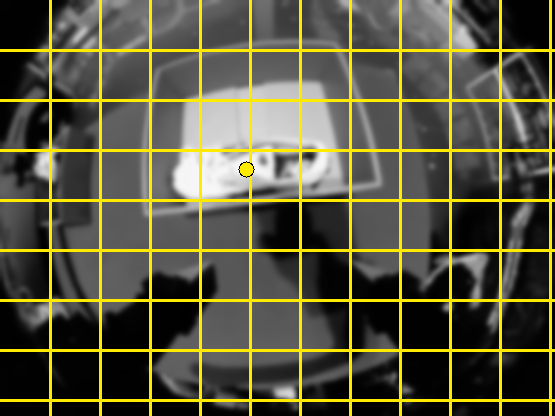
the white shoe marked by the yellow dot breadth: 7.7 cm.
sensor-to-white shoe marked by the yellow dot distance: 27.5 cm.
